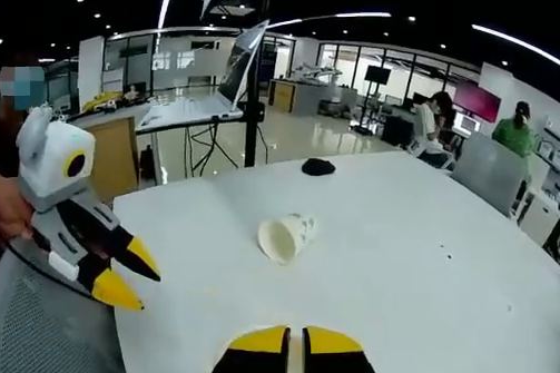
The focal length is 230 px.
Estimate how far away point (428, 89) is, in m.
4.303
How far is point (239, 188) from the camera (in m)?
0.534
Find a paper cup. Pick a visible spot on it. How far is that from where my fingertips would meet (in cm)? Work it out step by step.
Where the fingertips would meet: pixel (314, 307), depth ≈ 12.8 cm
Paper cup: pixel (284, 236), depth ≈ 34.8 cm
Ahead = object depth - fingertip depth = 34.8 - 12.8 = 22.0 cm
Right of the fingertips ≈ -2.7 cm
Down from the fingertips ≈ -1.8 cm
Straight-line distance = √(ahead² + right² + down²) = √(22.0² + (-2.7)² + (-1.8)²) = 22.2 cm
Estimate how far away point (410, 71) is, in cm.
439.9
